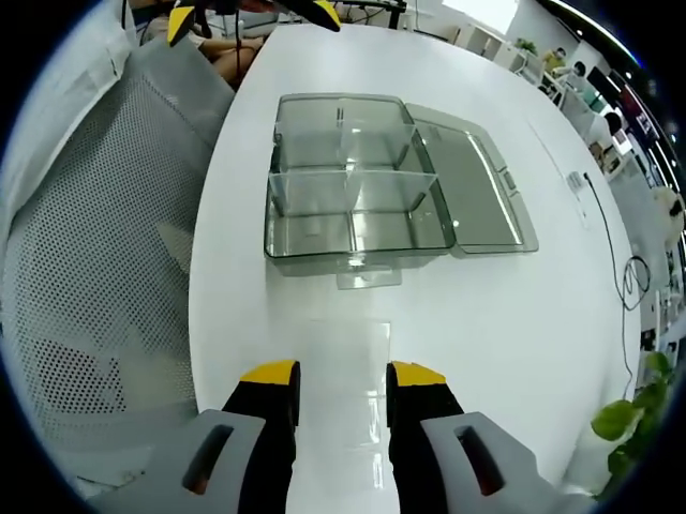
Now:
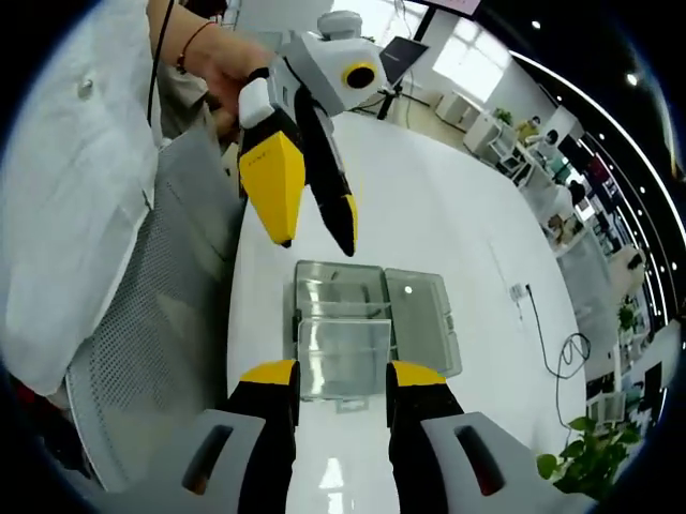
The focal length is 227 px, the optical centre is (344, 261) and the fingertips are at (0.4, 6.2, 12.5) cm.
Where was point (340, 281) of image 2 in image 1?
[347, 122]
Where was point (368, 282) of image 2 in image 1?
[387, 127]
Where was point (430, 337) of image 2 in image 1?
[484, 197]
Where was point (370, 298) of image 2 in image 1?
[393, 144]
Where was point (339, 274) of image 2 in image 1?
[344, 112]
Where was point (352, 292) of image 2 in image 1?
[366, 138]
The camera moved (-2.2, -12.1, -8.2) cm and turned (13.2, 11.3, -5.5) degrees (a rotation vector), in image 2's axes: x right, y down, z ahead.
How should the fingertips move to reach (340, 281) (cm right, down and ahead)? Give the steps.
Match in image 1: (347, 122)
Lens distortion: too large to triangulate
Estimated depth ≈ 31.9 cm
Right of the camera = (x − centre x) × depth ÷ focal length = (340 − 344) × 31.9 ÷ 227 = -0.6 cm
Down from the camera = (y − centre y) × depth ÷ focal length = (281 − 261) × 31.9 ÷ 227 = 2.8 cm
Offset = (right, down, depth) − fingertips = (-0.6, 2.8, 31.9) − (0.4, 6.2, 12.5) = (-1.0, -3.4, 19.4) cm
Would the fingertips close on that exact spot? no
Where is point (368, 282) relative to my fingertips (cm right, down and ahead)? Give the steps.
Match in image 1: (387, 127)
Lens distortion: too large to triangulate
Estimated depth ≈ 32.5 cm
Right of the camera = (x − centre x) × depth ÷ focal length = (368 − 344) × 32.5 ÷ 227 = 3.4 cm
Down from the camera = (y − centre y) × depth ÷ focal length = (282 − 261) × 32.5 ÷ 227 = 3.0 cm
Offset = (right, down, depth) − fingertips = (3.4, 3.0, 32.5) − (0.4, 6.2, 12.5) = (3.0, -3.2, 20.0) cm
Would the fingertips close on that exact spot? no
